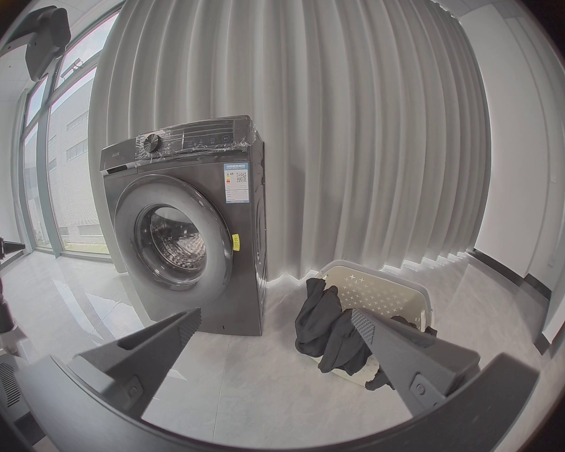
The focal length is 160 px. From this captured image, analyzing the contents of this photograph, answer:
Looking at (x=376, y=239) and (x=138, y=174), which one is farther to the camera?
(x=376, y=239)

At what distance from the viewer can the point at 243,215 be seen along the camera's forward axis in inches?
18.10

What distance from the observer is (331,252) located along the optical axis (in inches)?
40.30

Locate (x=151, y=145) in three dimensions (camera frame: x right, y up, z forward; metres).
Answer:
(-0.385, 0.241, 0.368)

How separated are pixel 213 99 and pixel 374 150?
951 millimetres

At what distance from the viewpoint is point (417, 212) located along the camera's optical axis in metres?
1.029

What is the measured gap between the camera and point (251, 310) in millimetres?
577

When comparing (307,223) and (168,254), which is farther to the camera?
(307,223)

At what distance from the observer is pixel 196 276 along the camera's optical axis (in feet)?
1.727

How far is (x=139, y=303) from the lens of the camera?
2.398ft

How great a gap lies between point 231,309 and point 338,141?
961 mm

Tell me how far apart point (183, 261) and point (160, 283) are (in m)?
0.129

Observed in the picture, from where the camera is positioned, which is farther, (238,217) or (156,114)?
(156,114)

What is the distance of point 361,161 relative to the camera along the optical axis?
87.4cm

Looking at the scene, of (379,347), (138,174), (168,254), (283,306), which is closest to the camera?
(379,347)

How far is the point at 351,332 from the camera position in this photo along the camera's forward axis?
35.6cm

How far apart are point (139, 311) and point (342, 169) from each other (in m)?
1.417

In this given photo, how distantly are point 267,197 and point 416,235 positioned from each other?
1.173m

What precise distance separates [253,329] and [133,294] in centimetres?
88.3

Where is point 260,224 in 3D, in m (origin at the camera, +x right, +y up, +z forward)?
(-0.086, 0.004, 0.639)

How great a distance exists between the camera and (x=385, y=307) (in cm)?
54.0

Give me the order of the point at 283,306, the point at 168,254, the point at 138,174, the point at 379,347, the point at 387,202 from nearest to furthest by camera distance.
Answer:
the point at 379,347 → the point at 138,174 → the point at 168,254 → the point at 283,306 → the point at 387,202

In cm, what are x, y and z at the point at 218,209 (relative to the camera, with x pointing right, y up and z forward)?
(-18.5, 4.9, 45.3)
